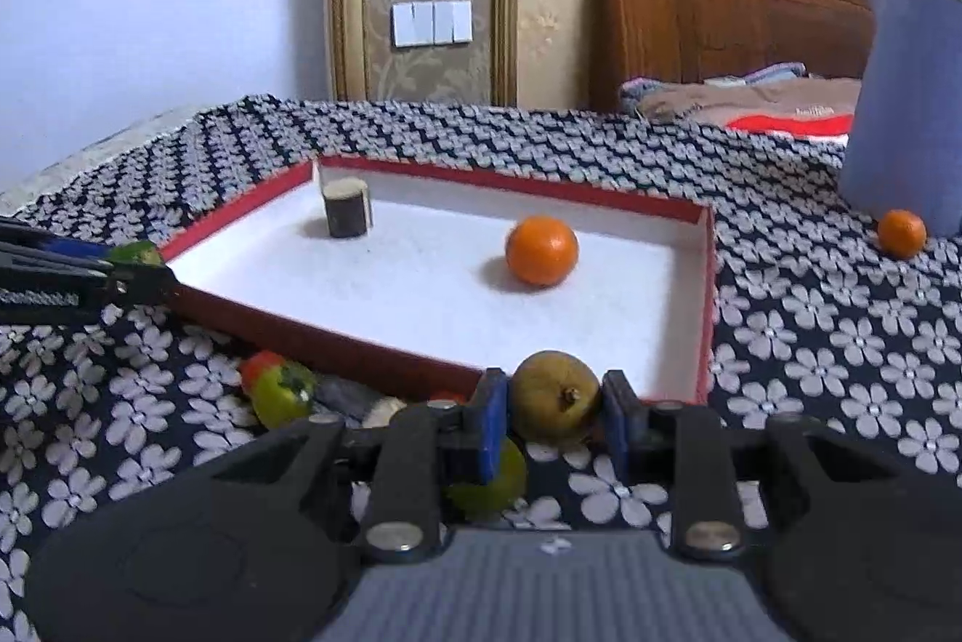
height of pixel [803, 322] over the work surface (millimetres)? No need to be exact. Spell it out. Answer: Zero millimetres.
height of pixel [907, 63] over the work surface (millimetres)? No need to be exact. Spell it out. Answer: One hundred forty-three millimetres.
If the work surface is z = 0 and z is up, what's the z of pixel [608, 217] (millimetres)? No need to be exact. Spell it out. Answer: Eighteen millimetres.
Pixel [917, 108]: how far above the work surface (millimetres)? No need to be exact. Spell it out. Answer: One hundred five millimetres.
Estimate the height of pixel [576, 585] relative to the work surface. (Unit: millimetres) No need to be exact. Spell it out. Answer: One hundred twenty millimetres.
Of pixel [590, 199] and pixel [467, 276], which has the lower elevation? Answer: Pixel [467, 276].
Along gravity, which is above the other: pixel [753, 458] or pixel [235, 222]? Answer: Pixel [753, 458].
